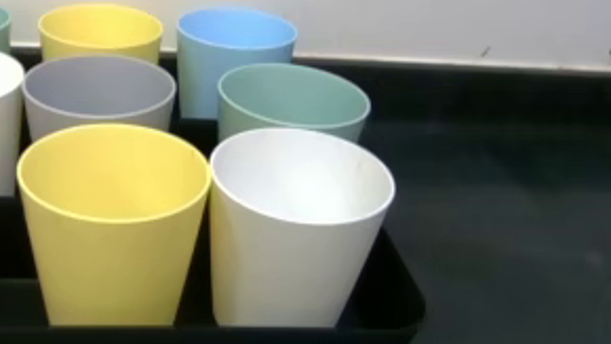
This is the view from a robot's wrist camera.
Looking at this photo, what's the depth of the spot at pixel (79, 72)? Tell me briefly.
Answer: About 34.3 centimetres from the camera.
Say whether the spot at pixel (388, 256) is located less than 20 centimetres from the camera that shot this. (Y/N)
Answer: N
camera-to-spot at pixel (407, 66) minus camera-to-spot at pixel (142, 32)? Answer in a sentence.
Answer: The spot at pixel (407, 66) sits 11.4 centimetres further back.
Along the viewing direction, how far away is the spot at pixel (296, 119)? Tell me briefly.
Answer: Estimated at 37.3 centimetres.
